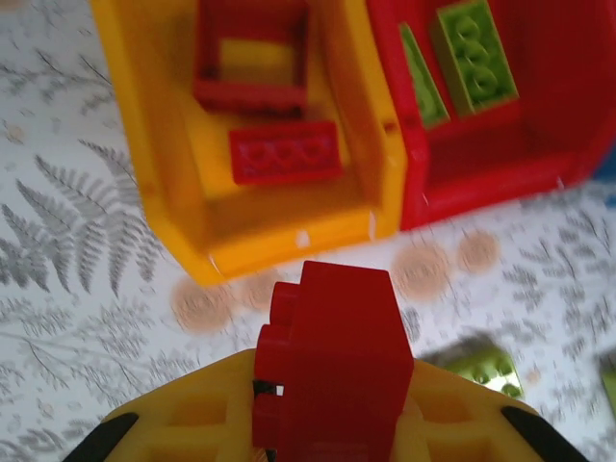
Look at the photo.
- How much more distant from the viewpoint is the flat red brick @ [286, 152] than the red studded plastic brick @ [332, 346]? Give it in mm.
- around 166 mm
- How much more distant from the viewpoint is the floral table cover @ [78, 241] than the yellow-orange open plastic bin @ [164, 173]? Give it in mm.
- around 66 mm
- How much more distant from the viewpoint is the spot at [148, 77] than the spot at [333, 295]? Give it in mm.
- around 111 mm
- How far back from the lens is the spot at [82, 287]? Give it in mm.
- around 242 mm
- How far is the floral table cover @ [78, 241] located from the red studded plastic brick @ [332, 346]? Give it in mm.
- around 240 mm
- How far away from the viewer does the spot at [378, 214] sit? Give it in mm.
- around 203 mm
